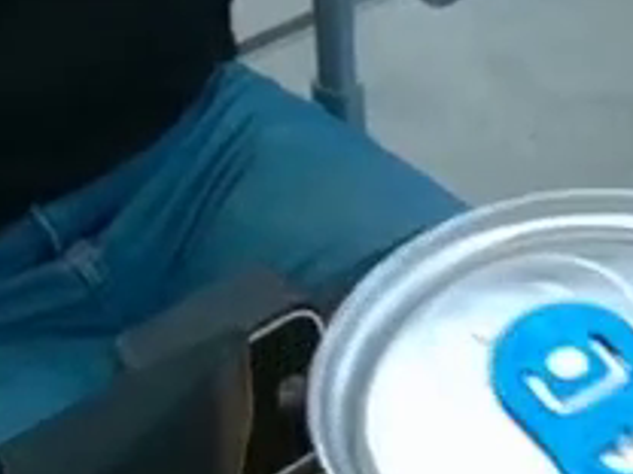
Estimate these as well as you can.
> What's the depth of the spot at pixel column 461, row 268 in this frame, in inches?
4.3
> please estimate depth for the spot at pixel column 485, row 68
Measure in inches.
74.8
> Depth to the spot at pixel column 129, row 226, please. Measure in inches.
25.6
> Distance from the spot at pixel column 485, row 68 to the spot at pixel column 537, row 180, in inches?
15.2
